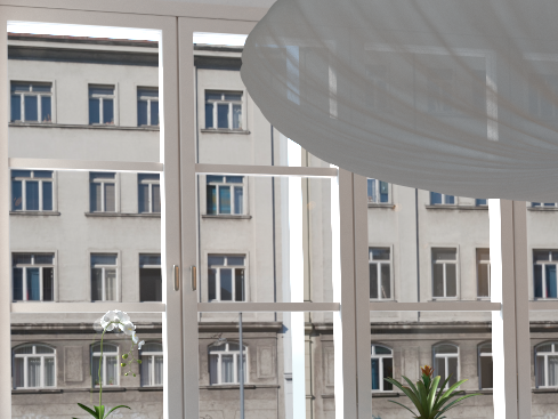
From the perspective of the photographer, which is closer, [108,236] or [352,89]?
[352,89]

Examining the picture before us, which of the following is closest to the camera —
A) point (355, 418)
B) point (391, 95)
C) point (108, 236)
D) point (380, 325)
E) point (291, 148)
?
point (391, 95)

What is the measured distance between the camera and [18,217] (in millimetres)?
60009

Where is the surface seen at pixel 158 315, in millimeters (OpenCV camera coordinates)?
(-7073, 6186, 58563)

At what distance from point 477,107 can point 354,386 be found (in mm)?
2641

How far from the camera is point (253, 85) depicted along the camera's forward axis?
1675 millimetres

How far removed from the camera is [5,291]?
3.62 meters

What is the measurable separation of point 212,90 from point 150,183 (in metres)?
6.47

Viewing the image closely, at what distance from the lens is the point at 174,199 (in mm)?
3834

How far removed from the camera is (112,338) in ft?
192

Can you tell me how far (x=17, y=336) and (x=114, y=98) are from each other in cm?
1512

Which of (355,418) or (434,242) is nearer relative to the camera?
(355,418)

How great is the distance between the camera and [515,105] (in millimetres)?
1357

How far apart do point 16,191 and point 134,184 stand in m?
7.08

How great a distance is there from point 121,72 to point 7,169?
2283 inches

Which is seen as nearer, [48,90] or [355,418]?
[355,418]

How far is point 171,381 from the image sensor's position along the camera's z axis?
3.72 metres

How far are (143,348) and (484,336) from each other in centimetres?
1962

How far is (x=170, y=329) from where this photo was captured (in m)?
3.75

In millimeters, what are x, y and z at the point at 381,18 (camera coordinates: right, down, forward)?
(126, -232, 1288)

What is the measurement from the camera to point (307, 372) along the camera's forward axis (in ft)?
179

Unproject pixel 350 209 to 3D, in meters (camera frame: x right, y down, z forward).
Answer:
(0.28, 0.00, 4.01)

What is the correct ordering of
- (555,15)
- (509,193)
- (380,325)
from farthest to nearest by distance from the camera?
1. (380,325)
2. (509,193)
3. (555,15)
